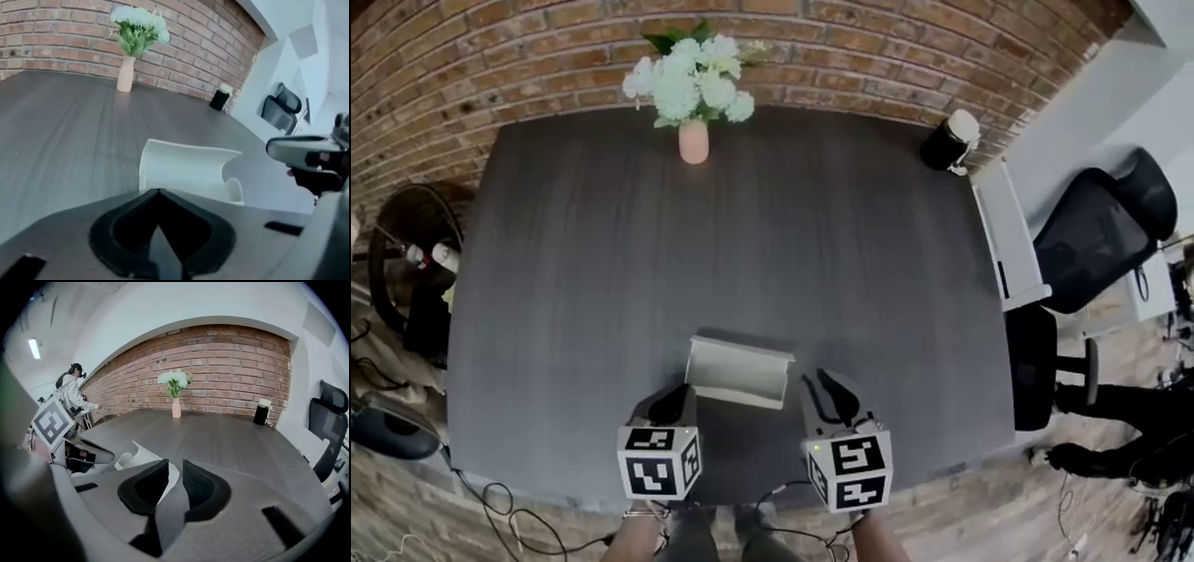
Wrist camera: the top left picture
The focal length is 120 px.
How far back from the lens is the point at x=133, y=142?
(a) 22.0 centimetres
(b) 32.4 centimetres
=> (a)
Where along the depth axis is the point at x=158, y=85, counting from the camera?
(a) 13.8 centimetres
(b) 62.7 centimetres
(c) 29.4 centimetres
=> (b)
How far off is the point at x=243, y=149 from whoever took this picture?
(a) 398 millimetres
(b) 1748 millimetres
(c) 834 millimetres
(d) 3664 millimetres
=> (a)
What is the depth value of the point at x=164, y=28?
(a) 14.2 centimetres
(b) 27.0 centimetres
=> (b)
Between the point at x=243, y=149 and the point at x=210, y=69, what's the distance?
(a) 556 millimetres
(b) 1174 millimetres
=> (a)
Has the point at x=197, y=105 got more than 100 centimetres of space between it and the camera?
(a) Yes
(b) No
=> (b)
